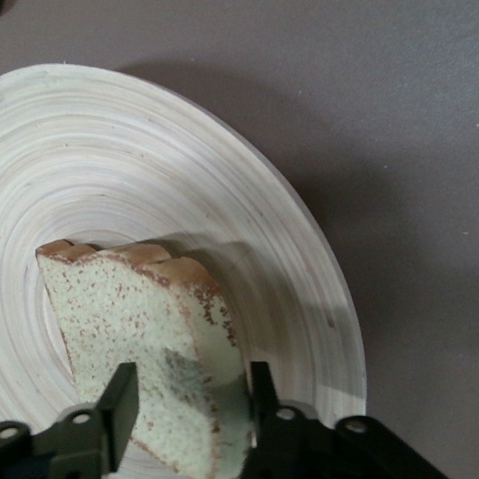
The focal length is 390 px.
The gripper needs to line up with the slice; what side-to-side move does that take?
Options: 2.8 centimetres right | 2.8 centimetres left
2.8 centimetres left
Whether the plate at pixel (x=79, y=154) is to the gripper's right.
Options: No | Yes
No
As seen by the hand camera, should the hand move up or down to line up on the plate?
Options: up | down
up
how far till the fingertips are even with the plate
Options: 5.0 centimetres | 9.9 centimetres
5.0 centimetres
Along the approach direction, how far must the gripper still advance to reach the slice?
1.3 centimetres
